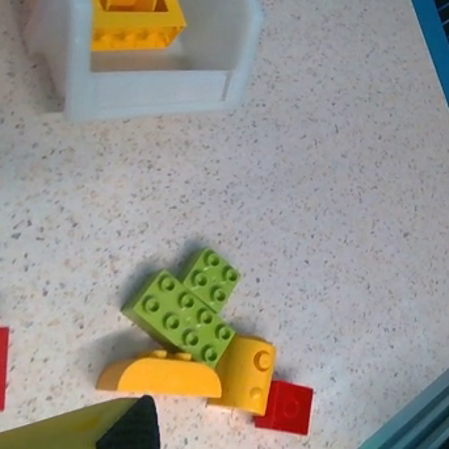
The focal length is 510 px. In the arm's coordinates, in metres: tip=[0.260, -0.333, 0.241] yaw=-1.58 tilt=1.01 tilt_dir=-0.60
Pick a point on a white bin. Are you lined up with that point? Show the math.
White bin: pixel (201, 74)
Spot straight below the gripper: (12, 405)
Offset right in the image ≈ 0.065 m
Offset up in the image ≈ 0.201 m
Image right, in the arm's axes = (cos(yaw), sin(yaw)) = (cos(-1.58), sin(-1.58)) = (-0.009, -1.000)
Image up, in the arm's axes = (-sin(yaw), cos(yaw)) = (1.000, -0.009)
Move = offset right × image right + offset up × image up = 0.065 × (-0.009, -1.000) + 0.201 × (1.000, -0.009) = (0.200, -0.067) m
Goal = tip + move = (0.260, -0.333) + (0.200, -0.067) = (0.460, -0.400) m
Distance to move = √(0.200² + (-0.067)²) = 0.211 m
Lined up (within 0.02 m)? 0.211 ≥ 0.02, so no
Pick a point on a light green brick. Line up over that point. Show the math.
Light green brick: pixel (166, 310)
Spot straight below the gripper: (12, 405)
Offset right in the image ≈ 0.070 m
Offset up in the image ≈ 0.055 m
Image right, in the arm's axes = (cos(yaw), sin(yaw)) = (cos(-1.58), sin(-1.58)) = (-0.009, -1.000)
Image up, in the arm's axes = (-sin(yaw), cos(yaw)) = (1.000, -0.009)
Move = offset right × image right + offset up × image up = 0.070 × (-0.009, -1.000) + 0.055 × (1.000, -0.009) = (0.054, -0.070) m
Goal = tip + move = (0.260, -0.333) + (0.054, -0.070) = (0.314, -0.403) m
Distance to move = √(0.054² + (-0.070)²) = 0.088 m
Already lined up (within 0.02 m)? 0.088 ≥ 0.02, so no
